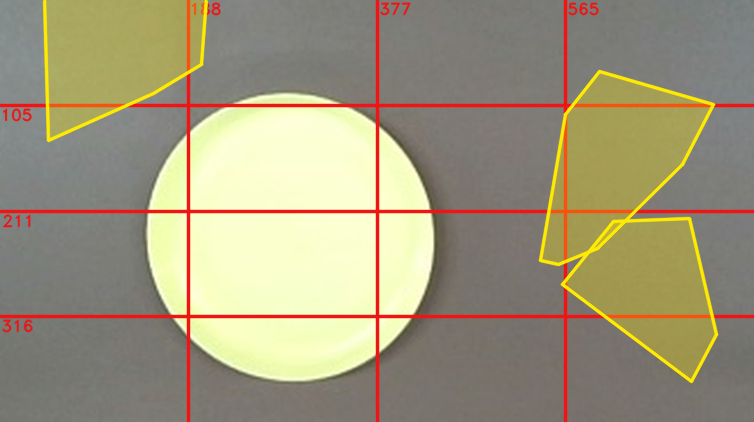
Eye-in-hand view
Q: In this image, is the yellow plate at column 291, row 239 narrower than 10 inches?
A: Yep.
